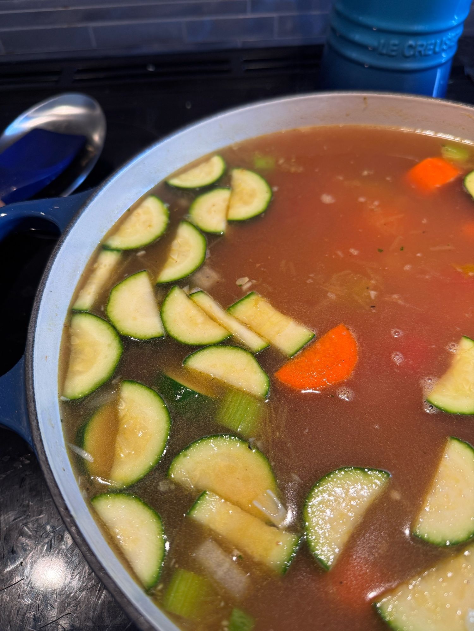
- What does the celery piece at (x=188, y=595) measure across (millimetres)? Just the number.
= 19
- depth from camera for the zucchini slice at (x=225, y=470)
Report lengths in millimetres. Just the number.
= 270
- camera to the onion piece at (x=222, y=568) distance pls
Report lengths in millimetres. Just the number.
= 254
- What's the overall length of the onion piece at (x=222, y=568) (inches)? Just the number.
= 1.0
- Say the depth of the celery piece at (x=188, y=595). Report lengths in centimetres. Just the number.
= 24.9
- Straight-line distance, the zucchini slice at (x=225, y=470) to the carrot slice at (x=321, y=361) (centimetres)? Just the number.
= 6.7
